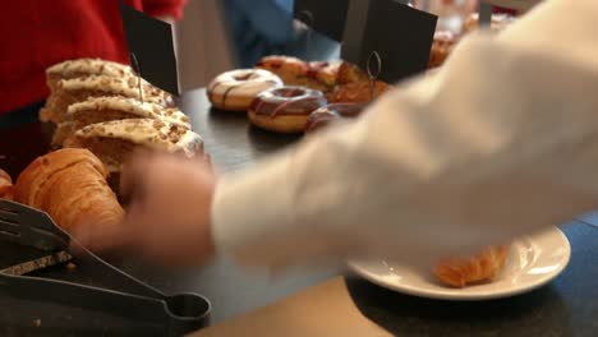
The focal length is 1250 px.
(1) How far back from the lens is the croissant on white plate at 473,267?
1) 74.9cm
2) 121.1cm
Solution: 2)
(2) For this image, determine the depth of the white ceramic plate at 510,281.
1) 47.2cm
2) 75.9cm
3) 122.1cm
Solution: 3)
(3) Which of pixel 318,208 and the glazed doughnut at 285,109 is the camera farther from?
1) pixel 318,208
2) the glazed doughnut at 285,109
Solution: 2)
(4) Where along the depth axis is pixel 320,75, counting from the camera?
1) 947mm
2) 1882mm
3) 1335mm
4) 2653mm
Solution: 2)
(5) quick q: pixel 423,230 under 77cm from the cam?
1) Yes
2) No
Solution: 2)
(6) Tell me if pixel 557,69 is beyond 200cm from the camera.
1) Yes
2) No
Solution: 2)
